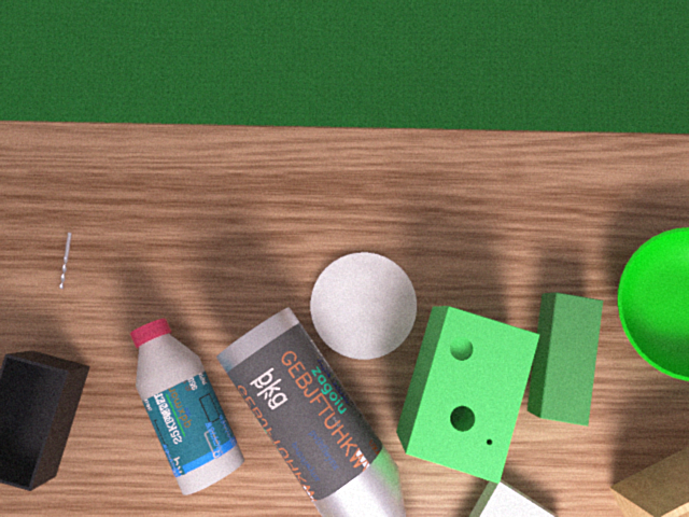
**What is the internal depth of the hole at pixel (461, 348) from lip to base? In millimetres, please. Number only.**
5

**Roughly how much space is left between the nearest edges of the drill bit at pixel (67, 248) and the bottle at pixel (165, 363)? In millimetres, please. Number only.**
83

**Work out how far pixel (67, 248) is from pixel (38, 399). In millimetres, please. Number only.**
131

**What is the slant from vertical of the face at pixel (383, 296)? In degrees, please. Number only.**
90

